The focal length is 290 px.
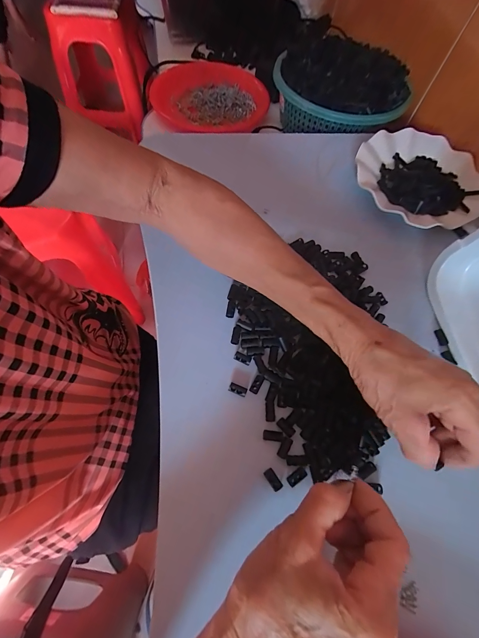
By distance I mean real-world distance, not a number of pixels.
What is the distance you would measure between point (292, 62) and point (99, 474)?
734 millimetres

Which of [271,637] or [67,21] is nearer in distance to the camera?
[271,637]

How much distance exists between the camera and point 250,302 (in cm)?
33.7

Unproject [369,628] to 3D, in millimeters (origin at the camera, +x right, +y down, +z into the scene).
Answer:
(63, 151, 147)

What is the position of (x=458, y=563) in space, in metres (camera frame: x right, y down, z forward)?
(0.189, 0.212, 0.263)

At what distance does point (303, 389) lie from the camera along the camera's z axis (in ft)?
0.99

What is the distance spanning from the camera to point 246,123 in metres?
0.57

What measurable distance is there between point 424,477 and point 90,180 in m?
0.39

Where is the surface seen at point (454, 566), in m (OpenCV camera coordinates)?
(0.185, 0.214, 0.262)

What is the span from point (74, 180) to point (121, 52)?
5.015 ft

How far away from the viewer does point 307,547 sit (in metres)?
0.17

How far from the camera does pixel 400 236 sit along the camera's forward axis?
0.38 m

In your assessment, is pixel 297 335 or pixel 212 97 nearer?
pixel 297 335

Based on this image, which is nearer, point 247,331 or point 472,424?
point 472,424

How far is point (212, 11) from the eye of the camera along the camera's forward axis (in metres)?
0.80

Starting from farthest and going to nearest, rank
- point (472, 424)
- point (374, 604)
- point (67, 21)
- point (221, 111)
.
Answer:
point (67, 21) > point (221, 111) > point (472, 424) > point (374, 604)

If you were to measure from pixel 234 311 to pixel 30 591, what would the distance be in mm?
785

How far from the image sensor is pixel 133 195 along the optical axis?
24.0 cm

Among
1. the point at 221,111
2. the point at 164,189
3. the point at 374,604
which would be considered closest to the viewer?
the point at 374,604

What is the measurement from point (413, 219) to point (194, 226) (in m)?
0.30

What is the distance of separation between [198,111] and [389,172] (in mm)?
401

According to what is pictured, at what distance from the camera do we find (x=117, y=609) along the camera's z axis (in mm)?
637

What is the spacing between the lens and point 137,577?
756 mm
